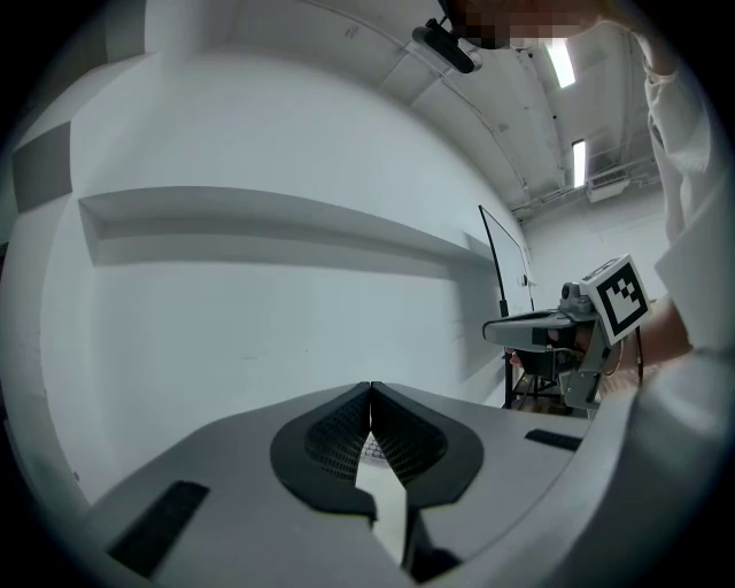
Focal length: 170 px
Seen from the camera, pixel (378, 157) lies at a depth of 68.6 cm.
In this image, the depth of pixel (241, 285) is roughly 46.2 cm.
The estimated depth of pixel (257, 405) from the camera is 41.7 cm.
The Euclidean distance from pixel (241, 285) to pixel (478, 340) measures 144.7 cm.
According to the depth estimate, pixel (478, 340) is 115.1 cm from the camera.
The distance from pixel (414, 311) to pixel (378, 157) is 75.6 cm.
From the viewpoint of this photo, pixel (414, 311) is 82.5 cm away.
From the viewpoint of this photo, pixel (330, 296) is 61.3 cm away.
